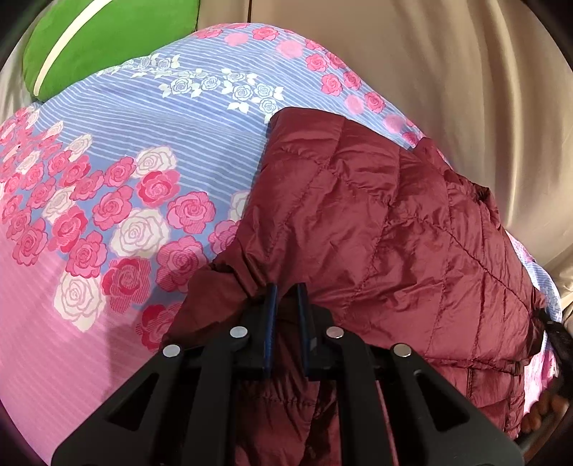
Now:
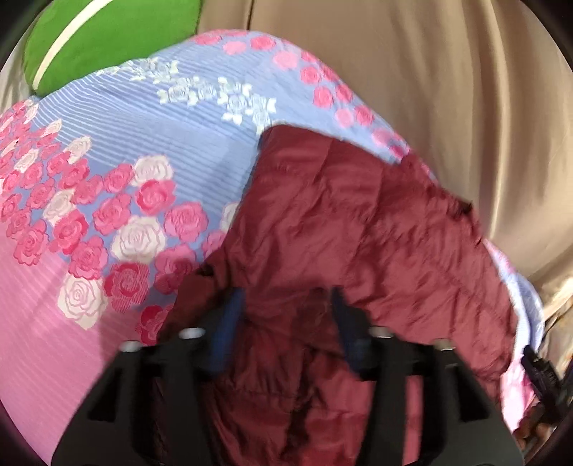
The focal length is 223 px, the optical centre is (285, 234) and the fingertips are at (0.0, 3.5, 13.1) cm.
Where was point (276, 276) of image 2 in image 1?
[296, 269]
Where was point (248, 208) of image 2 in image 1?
[260, 197]
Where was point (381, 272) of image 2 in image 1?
[409, 258]
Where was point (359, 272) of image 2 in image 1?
[385, 259]
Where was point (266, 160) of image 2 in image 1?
[276, 145]
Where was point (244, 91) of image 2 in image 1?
[250, 80]
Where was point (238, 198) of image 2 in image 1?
[248, 187]
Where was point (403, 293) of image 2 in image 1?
[432, 278]
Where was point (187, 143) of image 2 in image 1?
[192, 134]
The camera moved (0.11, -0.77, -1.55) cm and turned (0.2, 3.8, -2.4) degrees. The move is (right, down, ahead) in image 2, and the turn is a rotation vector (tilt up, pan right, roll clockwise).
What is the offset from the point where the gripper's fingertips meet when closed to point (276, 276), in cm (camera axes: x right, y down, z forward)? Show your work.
Match in image 1: (296, 269)
Lens distortion: small
Without the rotation = (296, 269) rotated by (-0.2, -3.8, 2.4) degrees = (280, 270)
Parallax in y = 270 - 276 = -6 px, too small to triangulate
Depth ≈ 13.0 cm
Right of the camera = (x - centre x) * depth / focal length = (276 - 285) * 13.0 / 223 = -0.5 cm
Down from the camera = (y - centre y) * depth / focal length = (276 - 234) * 13.0 / 223 = 2.4 cm
Offset = (right, down, depth) - fingertips = (-0.5, 2.4, 13.0) - (0.0, 3.5, 13.1) = (-0.5, -1.1, -0.1) cm
Between the fingers? yes
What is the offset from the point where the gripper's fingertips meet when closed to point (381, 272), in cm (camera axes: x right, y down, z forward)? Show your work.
Match in image 1: (409, 258)
Lens distortion: too large to triangulate
Depth ≈ 14.5 cm
Right of the camera ≈ 6.8 cm
Down from the camera ≈ 2.7 cm
Offset = (right, down, depth) - fingertips = (6.8, 2.7, 14.5) - (0.0, 3.5, 13.1) = (6.8, -0.8, 1.4) cm
Between the fingers? no
